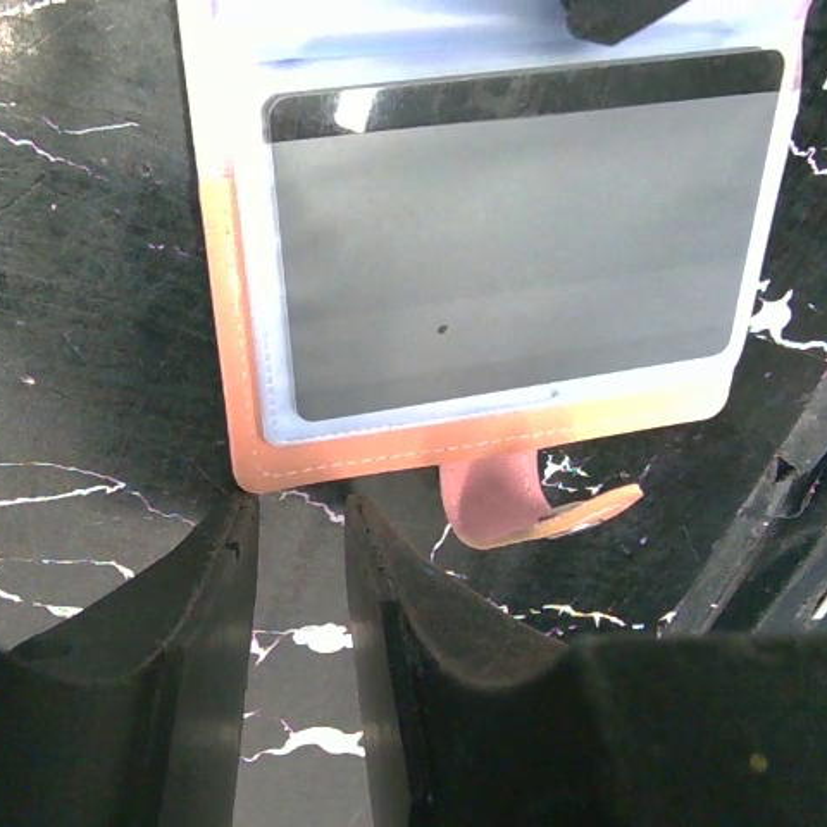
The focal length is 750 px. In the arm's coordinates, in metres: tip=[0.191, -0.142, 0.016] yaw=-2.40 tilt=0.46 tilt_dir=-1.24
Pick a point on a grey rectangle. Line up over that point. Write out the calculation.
Grey rectangle: pixel (516, 250)
Going straight down, the gripper lands at: (292, 501)
Offset right in the picture: about 0.037 m
Offset up in the picture: about 0.051 m
Picture right, in the arm's axes = (cos(yaw), sin(yaw)) = (cos(-2.40), sin(-2.40)) = (-0.737, -0.675)
Picture up, in the arm's axes = (-sin(yaw), cos(yaw)) = (0.675, -0.737)
Move = offset right * picture right + offset up * picture up = 0.037 * (-0.737, -0.675) + 0.051 * (0.675, -0.737) = (0.007, -0.063) m
New position = tip + move = (0.191, -0.142) + (0.007, -0.063) = (0.198, -0.205) m
Length of the move = sqrt(0.007^2 + (-0.063)^2) = 0.063 m
Lined up before moving (within 0.02 m)? 0.063 >= 0.02, so no
